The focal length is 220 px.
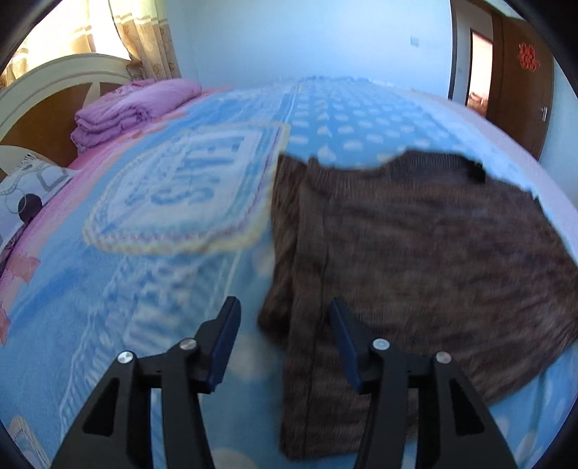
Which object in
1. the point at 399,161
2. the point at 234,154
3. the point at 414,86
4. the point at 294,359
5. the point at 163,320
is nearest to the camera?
the point at 294,359

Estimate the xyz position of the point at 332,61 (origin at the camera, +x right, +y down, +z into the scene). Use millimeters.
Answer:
(441, -1605, 1386)

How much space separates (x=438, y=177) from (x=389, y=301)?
0.653ft

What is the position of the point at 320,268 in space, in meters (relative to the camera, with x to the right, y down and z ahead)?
(0.025, 0.014, 0.138)

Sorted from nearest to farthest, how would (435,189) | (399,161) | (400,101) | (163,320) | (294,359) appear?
(294,359) < (163,320) < (435,189) < (399,161) < (400,101)

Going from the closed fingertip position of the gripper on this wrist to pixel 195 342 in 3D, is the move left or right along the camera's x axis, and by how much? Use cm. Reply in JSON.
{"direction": "left", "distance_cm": 3.2}

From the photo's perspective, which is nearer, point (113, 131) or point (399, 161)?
point (399, 161)

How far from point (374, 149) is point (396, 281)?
226mm

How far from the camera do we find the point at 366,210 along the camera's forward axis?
180 mm

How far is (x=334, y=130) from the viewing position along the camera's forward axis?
32.8 centimetres

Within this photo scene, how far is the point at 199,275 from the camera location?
15.5cm

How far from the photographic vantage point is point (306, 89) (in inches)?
24.14

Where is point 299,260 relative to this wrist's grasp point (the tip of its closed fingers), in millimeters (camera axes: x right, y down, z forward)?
(11, -25, 9)

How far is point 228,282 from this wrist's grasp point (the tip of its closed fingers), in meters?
0.042

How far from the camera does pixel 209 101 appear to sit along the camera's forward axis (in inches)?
23.99

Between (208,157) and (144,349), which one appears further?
(208,157)

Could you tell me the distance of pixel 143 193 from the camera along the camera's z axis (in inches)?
9.85

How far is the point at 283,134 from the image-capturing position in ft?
1.038

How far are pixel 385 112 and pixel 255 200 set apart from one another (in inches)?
17.11

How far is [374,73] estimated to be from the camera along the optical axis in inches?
55.09

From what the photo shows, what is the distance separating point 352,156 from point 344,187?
3.77 inches

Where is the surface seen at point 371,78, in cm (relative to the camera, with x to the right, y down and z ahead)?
(79.9, -151.1, 143.7)

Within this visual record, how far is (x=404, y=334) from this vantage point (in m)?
0.111

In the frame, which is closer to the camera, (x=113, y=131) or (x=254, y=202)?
(x=254, y=202)

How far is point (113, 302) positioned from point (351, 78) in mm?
1342

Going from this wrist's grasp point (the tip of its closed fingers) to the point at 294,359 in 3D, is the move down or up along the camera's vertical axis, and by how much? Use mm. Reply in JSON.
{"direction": "down", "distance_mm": 25}

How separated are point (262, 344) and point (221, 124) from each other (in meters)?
0.419
